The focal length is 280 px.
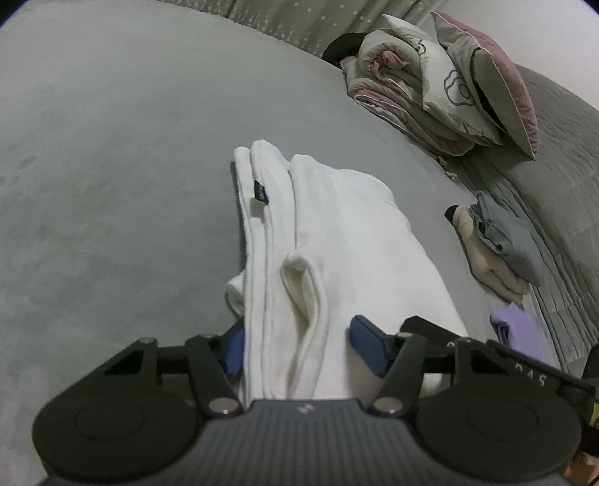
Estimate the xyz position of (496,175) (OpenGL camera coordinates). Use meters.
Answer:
(0.654, 0.289, -0.767)

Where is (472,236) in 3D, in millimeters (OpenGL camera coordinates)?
(305, 42, -449)

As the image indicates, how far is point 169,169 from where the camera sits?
0.21 m

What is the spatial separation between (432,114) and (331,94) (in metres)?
0.33

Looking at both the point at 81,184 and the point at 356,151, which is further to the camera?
the point at 356,151

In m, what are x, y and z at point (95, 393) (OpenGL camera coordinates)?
(-0.056, -0.036, -0.052)

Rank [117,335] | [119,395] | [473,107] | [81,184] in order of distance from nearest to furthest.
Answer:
[119,395] < [117,335] < [81,184] < [473,107]

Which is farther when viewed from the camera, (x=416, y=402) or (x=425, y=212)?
(x=425, y=212)

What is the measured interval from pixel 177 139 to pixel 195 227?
0.11 metres

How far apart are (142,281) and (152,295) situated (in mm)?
11

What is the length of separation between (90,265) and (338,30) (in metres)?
2.39

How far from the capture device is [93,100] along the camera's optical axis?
20.3cm

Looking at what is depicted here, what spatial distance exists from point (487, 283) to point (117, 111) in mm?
595

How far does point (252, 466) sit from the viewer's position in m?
0.04

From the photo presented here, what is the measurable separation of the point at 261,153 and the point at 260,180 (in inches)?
1.43

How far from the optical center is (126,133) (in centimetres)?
20.4

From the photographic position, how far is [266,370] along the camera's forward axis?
11.8 cm

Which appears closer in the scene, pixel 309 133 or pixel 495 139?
pixel 309 133

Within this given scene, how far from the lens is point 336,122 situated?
507mm

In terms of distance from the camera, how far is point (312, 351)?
13.0 centimetres

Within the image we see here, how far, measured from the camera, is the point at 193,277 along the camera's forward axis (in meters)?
0.17

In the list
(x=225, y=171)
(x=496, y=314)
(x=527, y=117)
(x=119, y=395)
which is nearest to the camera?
(x=119, y=395)

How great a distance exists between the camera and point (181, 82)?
0.31 meters
